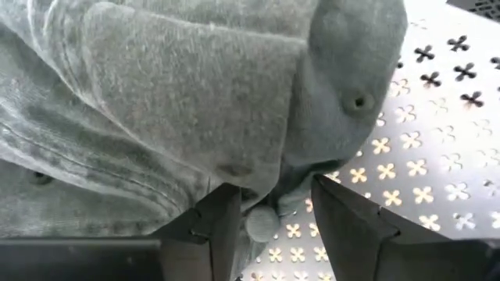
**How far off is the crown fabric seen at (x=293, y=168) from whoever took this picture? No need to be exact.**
4 inches.

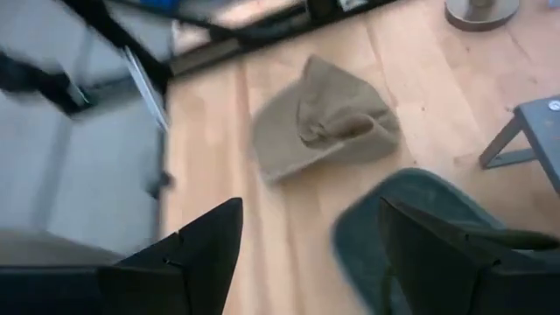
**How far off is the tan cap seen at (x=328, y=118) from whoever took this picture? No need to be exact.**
16 inches.

